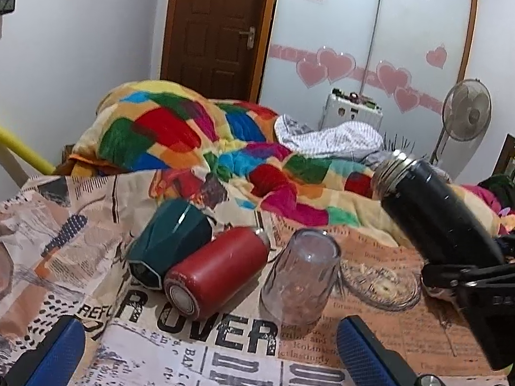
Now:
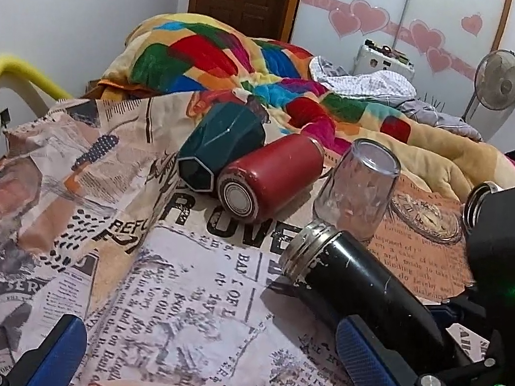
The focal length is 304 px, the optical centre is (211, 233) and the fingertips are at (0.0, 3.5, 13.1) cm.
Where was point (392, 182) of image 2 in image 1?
[333, 266]
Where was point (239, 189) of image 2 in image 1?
[181, 292]
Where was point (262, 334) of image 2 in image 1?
out of view
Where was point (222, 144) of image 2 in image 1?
[167, 247]
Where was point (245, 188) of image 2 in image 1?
[186, 292]
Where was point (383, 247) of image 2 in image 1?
[330, 327]
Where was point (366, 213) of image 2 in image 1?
[309, 300]
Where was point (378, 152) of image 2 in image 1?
[318, 241]
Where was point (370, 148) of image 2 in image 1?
[309, 239]
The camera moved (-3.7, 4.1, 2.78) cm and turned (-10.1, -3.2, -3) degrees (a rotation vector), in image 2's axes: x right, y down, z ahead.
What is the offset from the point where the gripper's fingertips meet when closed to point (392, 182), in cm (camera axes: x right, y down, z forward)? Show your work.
Match in image 1: (333, 266)
Lens distortion: too large to triangulate
Estimated depth ≈ 23.7 cm
Right of the camera ≈ 16.4 cm
Down from the camera ≈ -4.6 cm
Offset = (right, down, depth) - fingertips = (16.4, -4.6, 23.7) - (0.0, 3.5, 13.1) = (16.4, -8.1, 10.6) cm
Between the fingers? no
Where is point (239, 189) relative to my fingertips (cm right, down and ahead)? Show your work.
Match in image 1: (181, 292)
Lens distortion: small
With the camera's turn undone = (181, 292) rotated by (10.1, 3.2, 3) degrees = (197, 236)
Shift in y = 236 - 189 = 47 px
Pixels from centre = 236 - 233 = 3 px
Depth = (focal length * move down - pixels from centre * move ahead) / shift = (304 * 4.1 - 3 * 2.78) / 47 = (1246.4 - 8.34) / 47 = 1238.06 / 47 = 26.3 cm
Right of the camera = (x - centre x) * depth / focal length = (239 - 211) * 26.3 / 304 = 2.4 cm
Down from the camera = (y - centre y) * depth / focal length = (189 - 233) * 26.3 / 304 = -3.8 cm
Offset = (right, down, depth) - fingertips = (2.4, -3.8, 26.3) - (0.0, 3.5, 13.1) = (2.4, -7.3, 13.2) cm
Between the fingers? no
